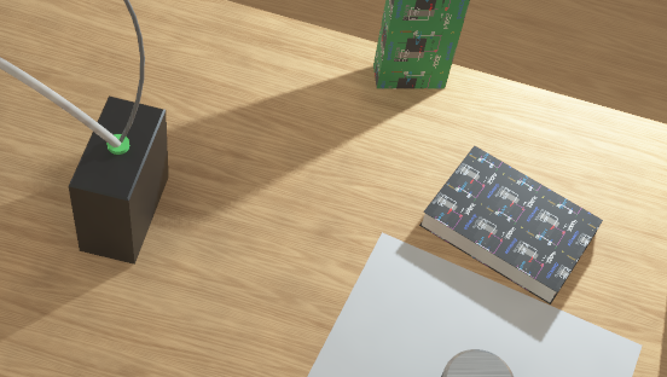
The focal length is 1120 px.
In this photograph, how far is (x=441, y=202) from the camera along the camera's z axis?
1307mm

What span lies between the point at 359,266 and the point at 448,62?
30.0 centimetres

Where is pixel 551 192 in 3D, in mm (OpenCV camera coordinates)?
(262, 5, 1331)

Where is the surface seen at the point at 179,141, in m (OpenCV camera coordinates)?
(-0.185, -0.056, 1.356)

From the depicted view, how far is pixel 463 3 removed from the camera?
4.319ft

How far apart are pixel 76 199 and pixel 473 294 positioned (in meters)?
0.451

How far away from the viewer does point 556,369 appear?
1.229 m

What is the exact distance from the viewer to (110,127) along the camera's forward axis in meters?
1.196

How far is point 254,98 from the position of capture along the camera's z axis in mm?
1406

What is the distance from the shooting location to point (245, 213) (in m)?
1.307

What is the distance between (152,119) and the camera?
120.8 centimetres

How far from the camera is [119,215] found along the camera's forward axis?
46.29 inches

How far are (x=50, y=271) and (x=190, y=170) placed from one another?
203mm

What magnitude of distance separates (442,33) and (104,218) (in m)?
0.466

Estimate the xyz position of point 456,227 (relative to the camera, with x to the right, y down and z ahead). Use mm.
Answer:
(142, 45, 1288)

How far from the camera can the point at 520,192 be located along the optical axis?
52.22 inches

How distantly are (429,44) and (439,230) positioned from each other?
0.236 m
